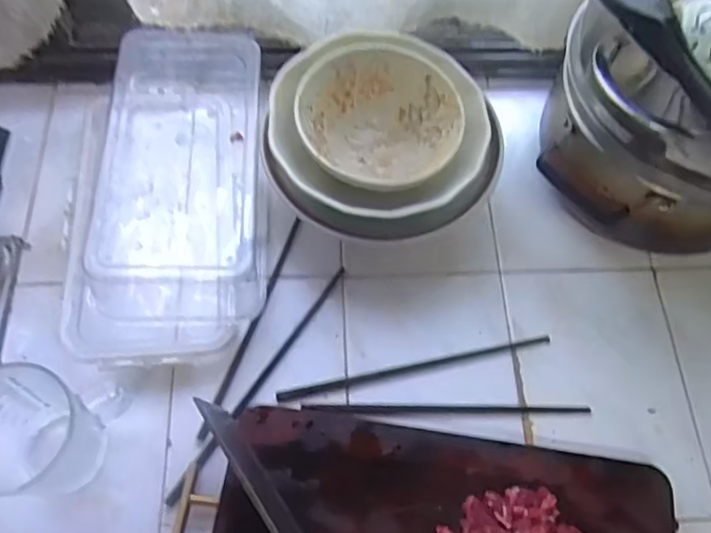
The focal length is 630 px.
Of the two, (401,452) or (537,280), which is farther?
(537,280)

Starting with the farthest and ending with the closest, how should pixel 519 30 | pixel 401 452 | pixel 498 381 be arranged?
1. pixel 519 30
2. pixel 498 381
3. pixel 401 452

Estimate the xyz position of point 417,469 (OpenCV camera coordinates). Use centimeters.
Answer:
(4.8, 15.9, 48.9)

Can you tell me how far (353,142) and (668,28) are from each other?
0.933 feet

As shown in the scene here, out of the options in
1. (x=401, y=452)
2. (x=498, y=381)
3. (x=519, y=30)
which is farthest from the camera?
(x=519, y=30)

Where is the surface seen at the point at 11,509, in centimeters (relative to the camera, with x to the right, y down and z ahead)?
(-26.7, 19.0, 49.2)

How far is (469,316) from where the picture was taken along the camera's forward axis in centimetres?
57.4

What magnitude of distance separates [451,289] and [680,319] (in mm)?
211

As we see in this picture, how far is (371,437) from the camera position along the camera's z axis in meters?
0.499

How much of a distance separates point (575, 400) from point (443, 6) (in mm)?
408

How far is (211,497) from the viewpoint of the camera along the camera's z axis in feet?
1.633

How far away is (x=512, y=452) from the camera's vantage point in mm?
493

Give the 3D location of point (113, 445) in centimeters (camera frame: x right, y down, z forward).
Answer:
(-19.4, 14.4, 50.8)

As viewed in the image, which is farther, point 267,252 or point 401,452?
point 267,252

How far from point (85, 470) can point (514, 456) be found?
340mm

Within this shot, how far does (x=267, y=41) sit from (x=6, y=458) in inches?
17.96

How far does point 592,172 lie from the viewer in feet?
1.727

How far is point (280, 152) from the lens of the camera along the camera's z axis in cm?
53.4

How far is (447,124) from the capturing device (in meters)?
0.560

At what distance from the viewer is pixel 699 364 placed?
0.551m

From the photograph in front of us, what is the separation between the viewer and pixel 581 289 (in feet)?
1.897

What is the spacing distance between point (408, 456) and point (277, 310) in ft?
0.572

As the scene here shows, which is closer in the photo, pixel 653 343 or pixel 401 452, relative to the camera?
pixel 401 452
